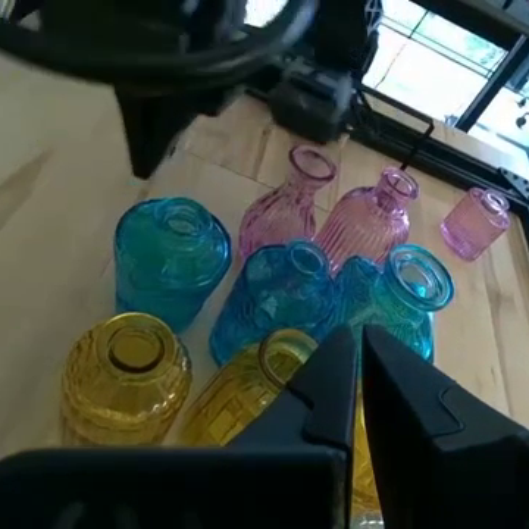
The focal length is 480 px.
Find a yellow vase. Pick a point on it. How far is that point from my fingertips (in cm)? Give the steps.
Where the fingertips would meet: at (357, 348), depth ≈ 10.9 cm
Yellow vase: at (128, 368), depth ≈ 21.4 cm
Forward = object depth - fingertip depth = 21.4 - 10.9 = 10.5 cm
Right of the fingertips ≈ -9.2 cm
Down from the fingertips ≈ 2.7 cm
Total distance = sqrt(forward^2 + right^2 + down^2) = sqrt(10.5^2 + (-9.2)^2 + 2.7^2) = 14.2 cm
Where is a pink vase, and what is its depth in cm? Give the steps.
Location: (278, 221)
Edge pixels: (267, 194), (314, 229)
Size in the image = sqrt((314 - 267)^2 + (229 - 194)^2) = 59 px
Real size ≈ 4.5 cm
Distance from the camera = focal length * real size / size in the image = 480 * 4.5 / 59 = 36.6 cm
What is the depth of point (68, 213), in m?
0.414
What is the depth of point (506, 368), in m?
0.522
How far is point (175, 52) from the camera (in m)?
0.170
